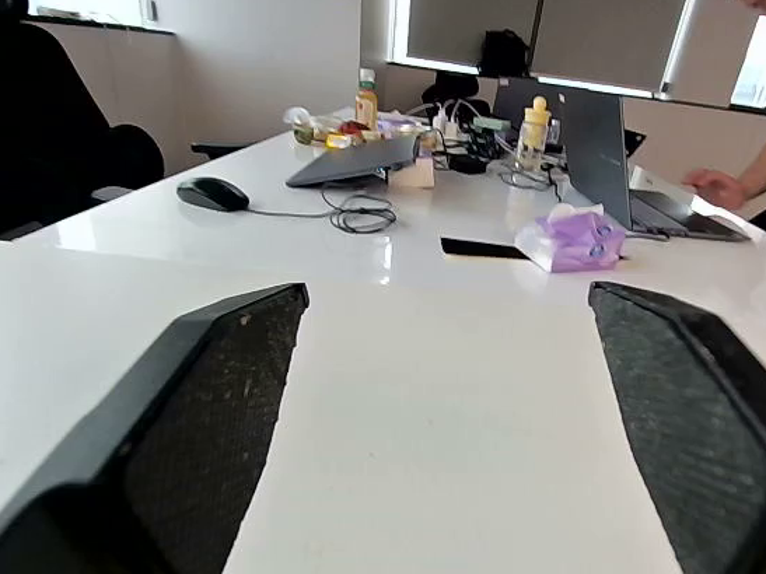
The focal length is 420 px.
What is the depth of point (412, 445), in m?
0.286
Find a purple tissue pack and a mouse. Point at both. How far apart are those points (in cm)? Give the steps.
Purple tissue pack: at (574, 242), depth ≈ 57.4 cm
Mouse: at (212, 195), depth ≈ 62.6 cm
Gap across the image ≈ 52.3 cm
Depth gap = 62.6 - 57.4 = 5.2 cm
Straight-line distance = √(gap across the image² + depth gap²) = √(52.3² + 5.2²) = 52.6 cm
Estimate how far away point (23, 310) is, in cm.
35.7
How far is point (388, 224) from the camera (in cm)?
66.1
